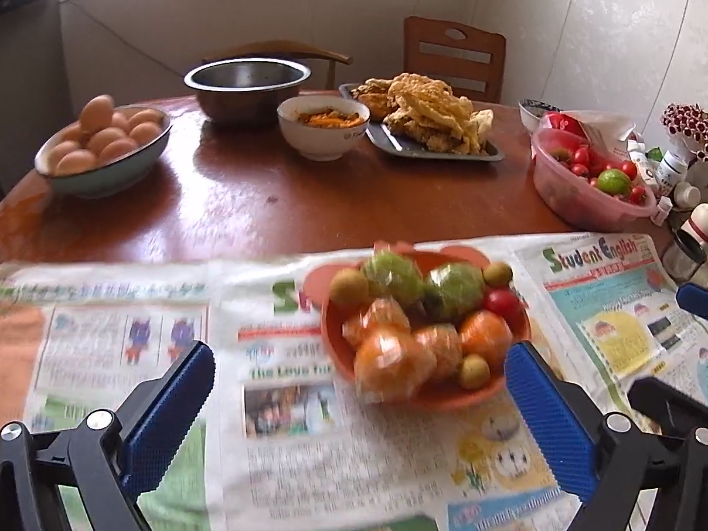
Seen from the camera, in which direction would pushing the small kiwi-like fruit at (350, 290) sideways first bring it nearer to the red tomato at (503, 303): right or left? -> Right
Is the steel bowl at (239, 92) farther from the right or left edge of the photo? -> Right
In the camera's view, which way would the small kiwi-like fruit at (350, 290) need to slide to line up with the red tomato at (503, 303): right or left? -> Right
